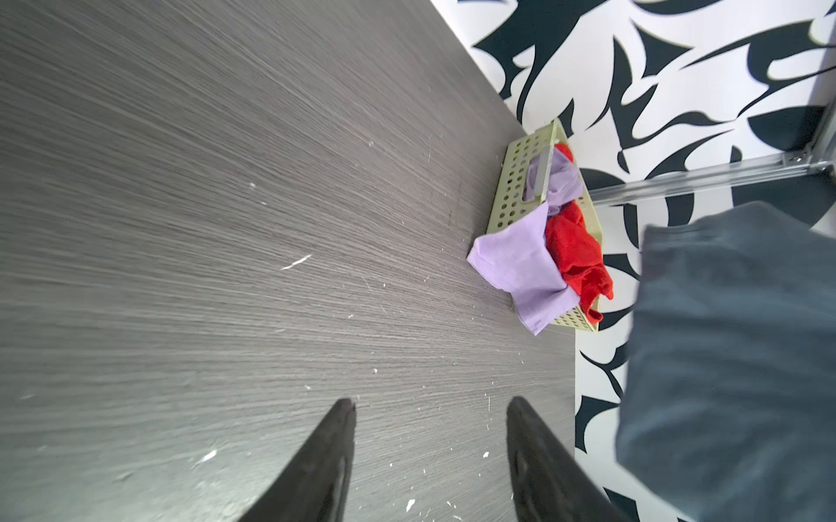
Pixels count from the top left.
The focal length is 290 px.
What tool-frame translation puts the tip on the cream perforated basket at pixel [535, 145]? No need to be exact.
=> It's 0.17 meters to the right, 0.02 meters up and 0.39 meters forward.
